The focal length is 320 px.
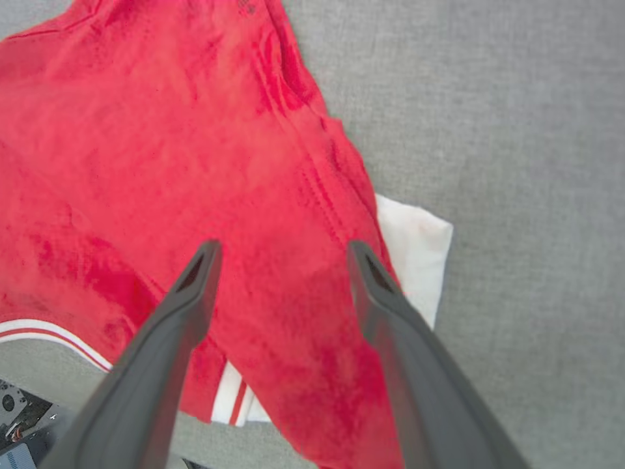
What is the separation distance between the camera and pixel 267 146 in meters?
0.157

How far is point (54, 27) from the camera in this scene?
18.6 cm

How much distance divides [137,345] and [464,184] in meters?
0.153

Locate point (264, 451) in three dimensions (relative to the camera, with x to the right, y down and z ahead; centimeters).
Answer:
(-2.7, 12.1, 17.4)

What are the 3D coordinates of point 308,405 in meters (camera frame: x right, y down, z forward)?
(-0.002, 0.080, 0.148)

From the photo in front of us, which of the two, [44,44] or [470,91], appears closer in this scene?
[470,91]

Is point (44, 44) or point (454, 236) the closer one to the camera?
point (454, 236)

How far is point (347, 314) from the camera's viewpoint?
5.85 inches

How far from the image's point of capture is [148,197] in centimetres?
16.2

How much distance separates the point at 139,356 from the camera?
0.204 ft

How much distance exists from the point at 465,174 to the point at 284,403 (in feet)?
0.457

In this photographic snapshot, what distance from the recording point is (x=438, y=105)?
0.162m

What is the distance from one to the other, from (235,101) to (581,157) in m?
0.171

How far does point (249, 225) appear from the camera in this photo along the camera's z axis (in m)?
0.152

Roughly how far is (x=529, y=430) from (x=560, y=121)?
0.146 meters

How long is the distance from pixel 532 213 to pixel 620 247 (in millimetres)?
41

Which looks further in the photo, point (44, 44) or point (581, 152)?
point (44, 44)

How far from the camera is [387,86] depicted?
16.5cm

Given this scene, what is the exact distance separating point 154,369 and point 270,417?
0.107 metres

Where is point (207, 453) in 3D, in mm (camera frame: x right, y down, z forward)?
(-62, 129, 179)

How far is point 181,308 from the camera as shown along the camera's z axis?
7.4 cm
